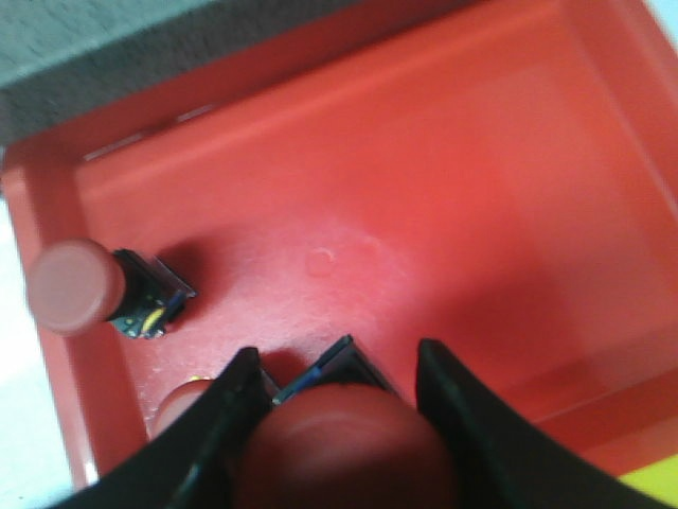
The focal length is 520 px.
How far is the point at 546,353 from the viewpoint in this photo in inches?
9.77

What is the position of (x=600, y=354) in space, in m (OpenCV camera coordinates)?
(0.123, 0.052, 0.245)

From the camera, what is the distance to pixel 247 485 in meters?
0.083

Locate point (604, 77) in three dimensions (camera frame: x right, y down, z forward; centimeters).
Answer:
(13.7, -8.4, 26.8)

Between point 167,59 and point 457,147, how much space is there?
148mm

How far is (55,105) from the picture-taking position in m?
0.236

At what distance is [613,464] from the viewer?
0.204 m

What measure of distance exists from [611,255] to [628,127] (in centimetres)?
6.5

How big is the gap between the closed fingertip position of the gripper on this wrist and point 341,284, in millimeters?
150

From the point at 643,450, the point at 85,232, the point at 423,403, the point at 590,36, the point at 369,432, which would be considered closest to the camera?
the point at 369,432

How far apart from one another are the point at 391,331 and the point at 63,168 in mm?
201

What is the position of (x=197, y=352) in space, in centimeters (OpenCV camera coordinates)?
(-7.1, 5.6, 26.8)

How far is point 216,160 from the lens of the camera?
290 millimetres

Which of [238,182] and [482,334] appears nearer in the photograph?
[482,334]

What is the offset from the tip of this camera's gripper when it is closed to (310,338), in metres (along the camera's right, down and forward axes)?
(-0.016, 0.017, 0.147)

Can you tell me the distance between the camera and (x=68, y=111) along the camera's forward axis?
0.244 meters

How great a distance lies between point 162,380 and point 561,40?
10.77 inches

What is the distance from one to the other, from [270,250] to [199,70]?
9.5 centimetres

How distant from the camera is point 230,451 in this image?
0.081 m

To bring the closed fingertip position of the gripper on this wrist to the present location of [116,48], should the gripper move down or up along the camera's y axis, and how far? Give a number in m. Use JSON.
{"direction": "up", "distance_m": 0.111}

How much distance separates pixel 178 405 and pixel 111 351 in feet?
0.341

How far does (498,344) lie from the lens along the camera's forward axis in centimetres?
25.1

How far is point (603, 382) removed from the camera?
243 mm

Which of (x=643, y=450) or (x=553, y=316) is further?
(x=553, y=316)

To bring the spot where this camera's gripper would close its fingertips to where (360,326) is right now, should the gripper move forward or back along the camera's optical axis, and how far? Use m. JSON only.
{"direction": "forward", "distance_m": 0.144}

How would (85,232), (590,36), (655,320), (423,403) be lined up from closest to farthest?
(423,403)
(655,320)
(590,36)
(85,232)

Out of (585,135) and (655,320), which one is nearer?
(655,320)
